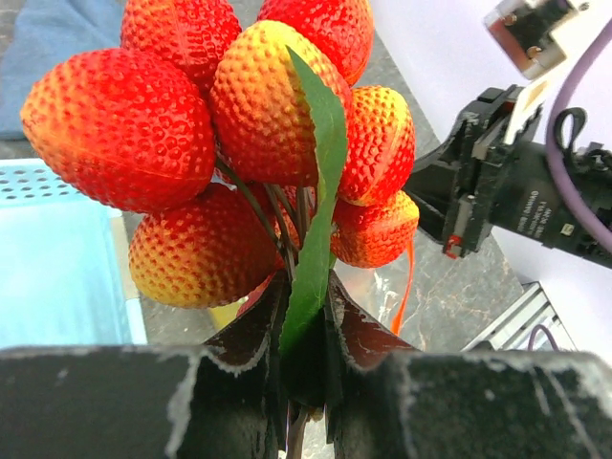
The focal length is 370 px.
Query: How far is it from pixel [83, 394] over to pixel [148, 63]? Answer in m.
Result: Approximately 0.082 m.
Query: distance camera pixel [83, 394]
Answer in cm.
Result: Approximately 3.1 cm.
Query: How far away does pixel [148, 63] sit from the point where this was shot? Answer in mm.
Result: Approximately 90 mm.
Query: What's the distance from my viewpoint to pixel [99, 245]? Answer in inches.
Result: Approximately 16.0 in.
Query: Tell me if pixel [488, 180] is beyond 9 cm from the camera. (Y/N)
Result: Y.
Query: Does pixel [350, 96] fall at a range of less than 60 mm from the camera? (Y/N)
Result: N.
